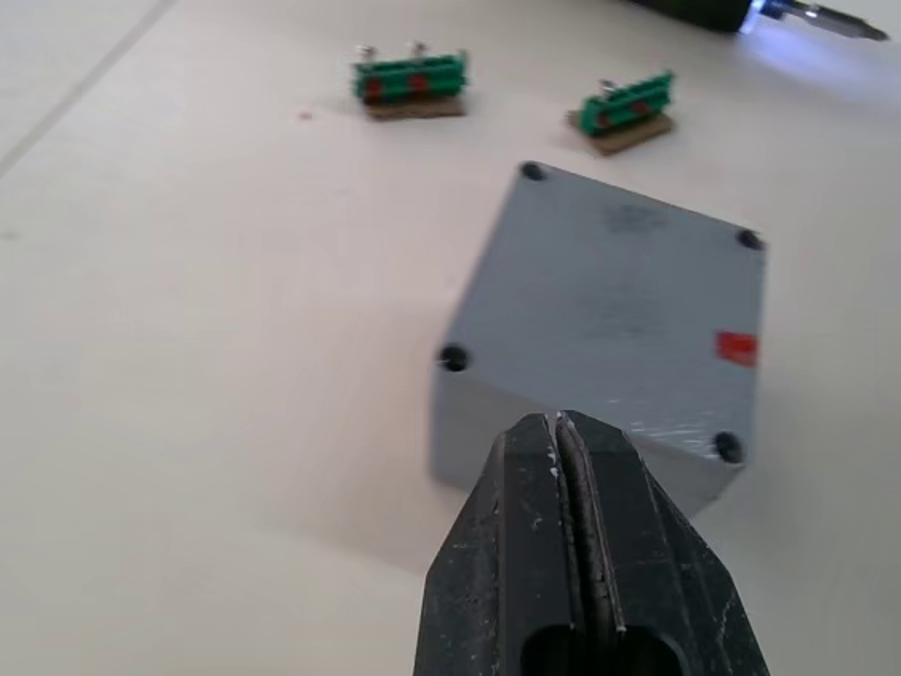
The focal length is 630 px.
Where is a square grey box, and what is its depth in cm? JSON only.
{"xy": [610, 305], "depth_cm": 13.8}
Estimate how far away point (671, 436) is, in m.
0.120
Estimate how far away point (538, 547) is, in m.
0.064
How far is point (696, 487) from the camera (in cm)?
12.8
